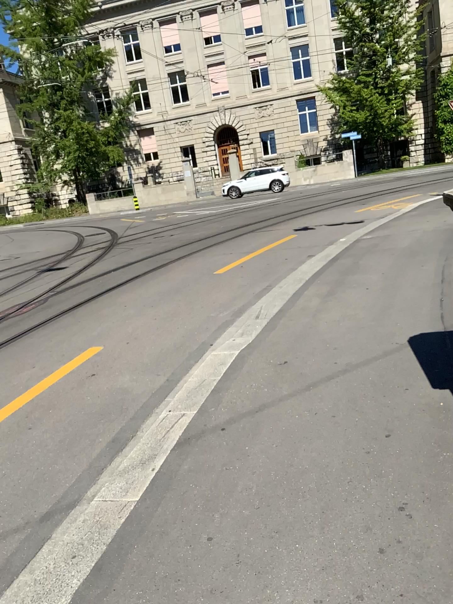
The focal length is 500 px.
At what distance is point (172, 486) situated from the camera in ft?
7.72

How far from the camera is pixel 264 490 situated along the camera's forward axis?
86.4 inches

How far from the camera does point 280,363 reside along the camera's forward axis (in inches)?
139

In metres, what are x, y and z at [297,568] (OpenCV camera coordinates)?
(0.24, 0.93, 1.75)

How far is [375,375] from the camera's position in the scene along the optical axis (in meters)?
3.10

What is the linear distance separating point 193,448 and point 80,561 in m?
0.82

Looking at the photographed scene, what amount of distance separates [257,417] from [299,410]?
24 cm

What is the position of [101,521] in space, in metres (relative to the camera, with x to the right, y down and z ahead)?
(-0.55, 0.97, 2.21)

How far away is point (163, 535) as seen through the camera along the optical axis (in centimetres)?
203

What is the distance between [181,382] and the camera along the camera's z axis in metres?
3.44

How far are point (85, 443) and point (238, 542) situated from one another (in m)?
1.39

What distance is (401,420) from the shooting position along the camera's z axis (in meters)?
2.53

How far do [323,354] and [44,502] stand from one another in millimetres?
2031

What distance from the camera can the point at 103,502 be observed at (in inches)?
92.4

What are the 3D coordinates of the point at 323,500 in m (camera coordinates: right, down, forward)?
(0.39, 0.82, 2.07)

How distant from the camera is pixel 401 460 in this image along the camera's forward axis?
2.22 metres

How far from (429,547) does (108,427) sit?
1.96 meters
